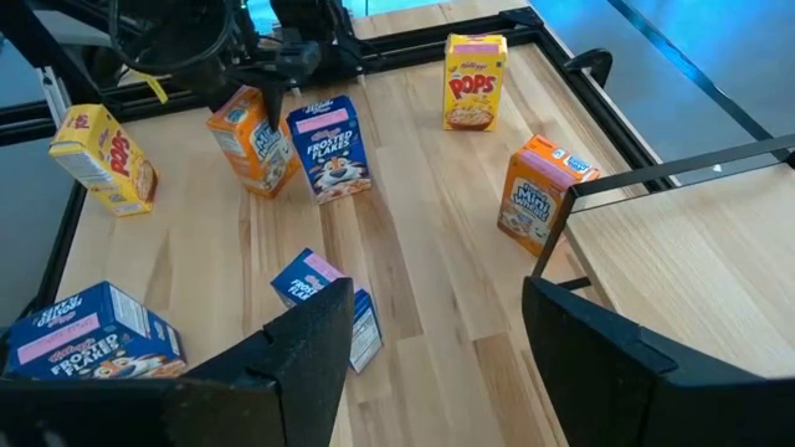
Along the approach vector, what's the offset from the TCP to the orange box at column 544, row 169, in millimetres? about 270 millimetres
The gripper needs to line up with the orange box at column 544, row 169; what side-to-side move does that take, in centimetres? 11.7 centimetres right
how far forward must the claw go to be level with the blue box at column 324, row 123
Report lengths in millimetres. about 343 millimetres
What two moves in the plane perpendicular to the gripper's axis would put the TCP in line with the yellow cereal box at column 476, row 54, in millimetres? 75 millimetres right, 78 millimetres up
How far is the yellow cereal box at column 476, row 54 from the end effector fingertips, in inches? about 17.7 inches
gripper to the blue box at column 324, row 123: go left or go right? left
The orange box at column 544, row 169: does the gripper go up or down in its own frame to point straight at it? down
